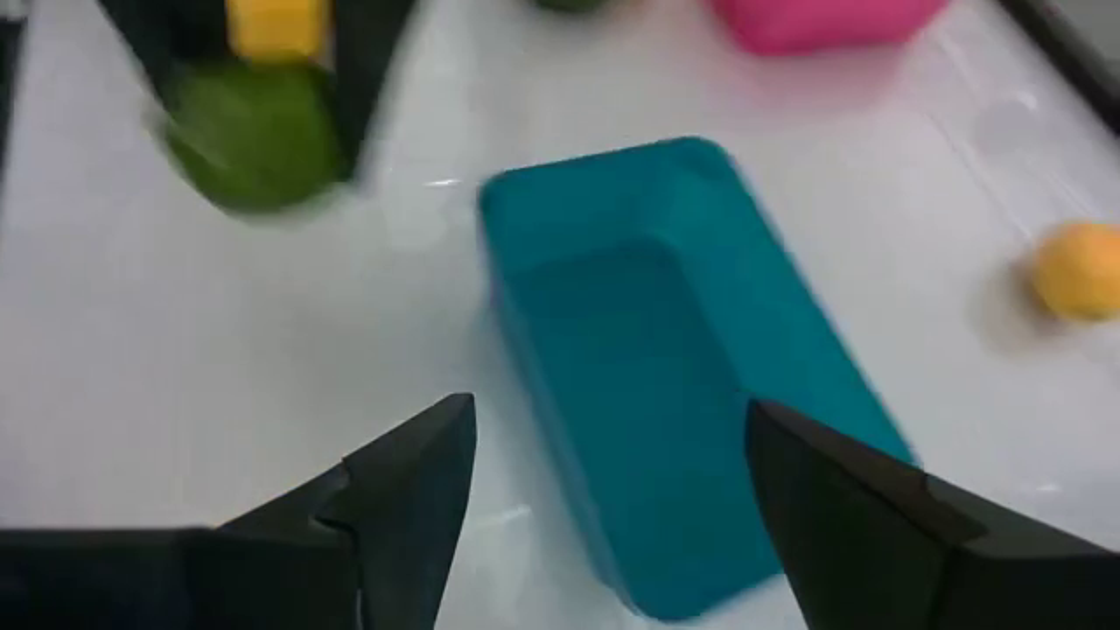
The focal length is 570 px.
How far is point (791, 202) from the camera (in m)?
0.36
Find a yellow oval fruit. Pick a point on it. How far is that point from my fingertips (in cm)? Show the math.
Where the fingertips would meet: pixel (618, 415), depth ≈ 10.9 cm
Yellow oval fruit: pixel (1075, 272), depth ≈ 31.8 cm
Ahead = object depth - fingertip depth = 31.8 - 10.9 = 20.9 cm
Right of the fingertips ≈ 27.9 cm
Down from the fingertips ≈ -4.5 cm
Straight-line distance = √(ahead² + right² + down²) = √(20.9² + 27.9² + (-4.5)²) = 35.1 cm
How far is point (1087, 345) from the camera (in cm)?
34.4
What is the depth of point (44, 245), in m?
0.27
